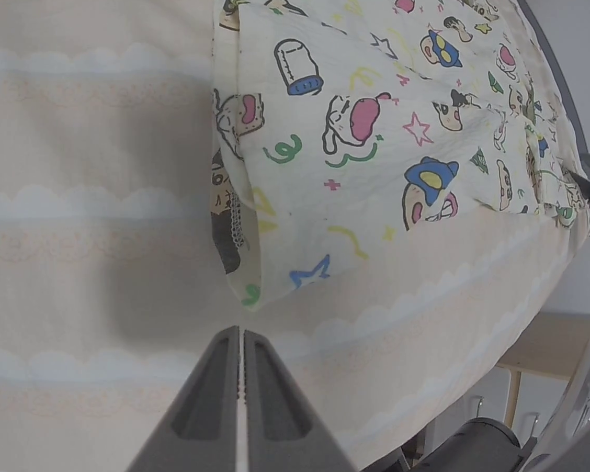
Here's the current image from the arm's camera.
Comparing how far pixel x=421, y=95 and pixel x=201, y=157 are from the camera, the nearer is pixel x=201, y=157.
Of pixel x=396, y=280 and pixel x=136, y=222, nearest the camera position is pixel x=136, y=222.
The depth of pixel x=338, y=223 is 12.2 cm.
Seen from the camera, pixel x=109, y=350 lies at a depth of 10.1 cm.
